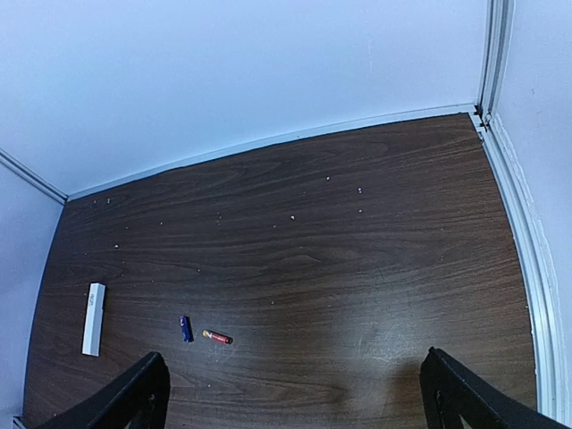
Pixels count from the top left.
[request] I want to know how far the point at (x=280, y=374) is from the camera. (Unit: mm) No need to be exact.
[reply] 369
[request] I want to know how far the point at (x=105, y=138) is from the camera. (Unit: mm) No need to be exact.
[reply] 591
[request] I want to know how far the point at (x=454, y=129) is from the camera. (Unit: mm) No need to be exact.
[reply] 452
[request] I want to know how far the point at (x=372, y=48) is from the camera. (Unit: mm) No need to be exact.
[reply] 408
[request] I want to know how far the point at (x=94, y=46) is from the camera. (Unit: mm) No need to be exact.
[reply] 389
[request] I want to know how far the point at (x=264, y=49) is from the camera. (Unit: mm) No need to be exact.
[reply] 420
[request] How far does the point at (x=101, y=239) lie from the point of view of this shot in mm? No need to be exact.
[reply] 626
